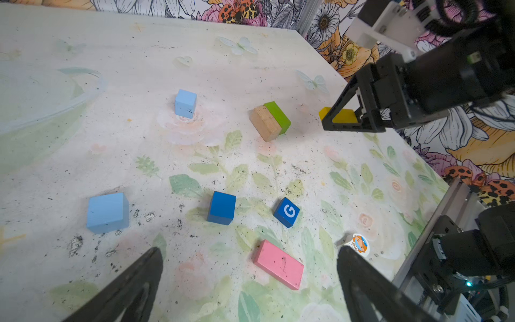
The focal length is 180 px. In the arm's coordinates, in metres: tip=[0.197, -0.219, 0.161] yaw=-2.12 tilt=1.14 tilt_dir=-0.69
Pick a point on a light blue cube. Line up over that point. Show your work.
Light blue cube: at (108, 208)
Going straight down, the gripper lands at: (208, 283)
Gap right in the image ≈ -0.116 m
Gap up in the image ≈ 0.057 m
Image right, in the arm's axes = (cos(yaw), sin(yaw)) = (cos(-2.12), sin(-2.12)) = (-0.522, -0.853)
Image up, in the arm's axes = (-sin(yaw), cos(yaw)) = (0.853, -0.522)
Move = gap right × image right + gap up × image up = -0.116 × (-0.522, -0.853) + 0.057 × (0.853, -0.522) = (0.109, 0.069) m
New position = tip + move = (0.197, -0.219) + (0.109, 0.069) = (0.306, -0.150) m
Length of the move = √(0.109² + 0.069²) = 0.129 m
Lined up before the move (within 0.02 m)? 0.129 ≥ 0.02, so no
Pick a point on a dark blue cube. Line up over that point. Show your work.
Dark blue cube: at (287, 211)
Going straight down, the gripper lands at: (208, 283)
Gap right in the image ≈ 0.102 m
Gap up in the image ≈ 0.085 m
Image right, in the arm's axes = (cos(yaw), sin(yaw)) = (cos(-2.12), sin(-2.12)) = (-0.522, -0.853)
Image up, in the arm's axes = (-sin(yaw), cos(yaw)) = (0.853, -0.522)
Move = gap right × image right + gap up × image up = 0.102 × (-0.522, -0.853) + 0.085 × (0.853, -0.522) = (0.019, -0.131) m
New position = tip + move = (0.197, -0.219) + (0.019, -0.131) = (0.216, -0.350) m
Length of the move = √(0.019² + (-0.131)²) = 0.132 m
Lined up before the move (within 0.02 m)? 0.132 ≥ 0.02, so no
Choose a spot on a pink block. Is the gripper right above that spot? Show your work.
Pink block: at (272, 259)
Going straight down, the gripper lands at: (208, 283)
Gap right in the image ≈ 0.075 m
Gap up in the image ≈ 0.023 m
Image right, in the arm's axes = (cos(yaw), sin(yaw)) = (cos(-2.12), sin(-2.12)) = (-0.522, -0.853)
Image up, in the arm's axes = (-sin(yaw), cos(yaw)) = (0.853, -0.522)
Move = gap right × image right + gap up × image up = 0.075 × (-0.522, -0.853) + 0.023 × (0.853, -0.522) = (-0.020, -0.076) m
New position = tip + move = (0.197, -0.219) + (-0.020, -0.076) = (0.177, -0.295) m
Length of the move = √((-0.020)² + (-0.076)²) = 0.079 m
Lined up (within 0.02 m)? 0.079 ≥ 0.02, so no
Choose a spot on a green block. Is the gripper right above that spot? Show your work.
Green block: at (279, 116)
Going straight down, the gripper lands at: (208, 283)
Gap right in the image ≈ 0.099 m
Gap up in the image ≈ 0.258 m
Image right, in the arm's axes = (cos(yaw), sin(yaw)) = (cos(-2.12), sin(-2.12)) = (-0.522, -0.853)
Image up, in the arm's axes = (-sin(yaw), cos(yaw)) = (0.853, -0.522)
Move = gap right × image right + gap up × image up = 0.099 × (-0.522, -0.853) + 0.258 × (0.853, -0.522) = (0.168, -0.219) m
New position = tip + move = (0.197, -0.219) + (0.168, -0.219) = (0.365, -0.438) m
Length of the move = √(0.168² + (-0.219)²) = 0.276 m
Lined up (within 0.02 m)? 0.276 ≥ 0.02, so no
